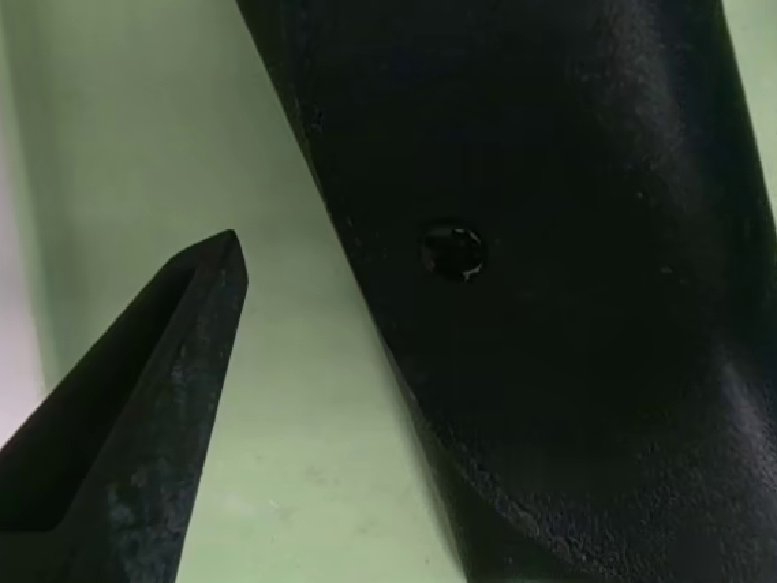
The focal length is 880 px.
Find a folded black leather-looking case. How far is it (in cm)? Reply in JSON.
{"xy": [556, 204], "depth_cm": 13.1}
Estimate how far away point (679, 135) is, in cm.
12.7
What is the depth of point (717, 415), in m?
0.138
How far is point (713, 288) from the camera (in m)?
0.134
